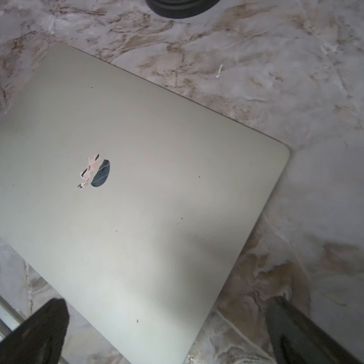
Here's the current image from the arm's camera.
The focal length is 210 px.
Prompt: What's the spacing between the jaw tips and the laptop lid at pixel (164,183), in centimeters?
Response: 12.4

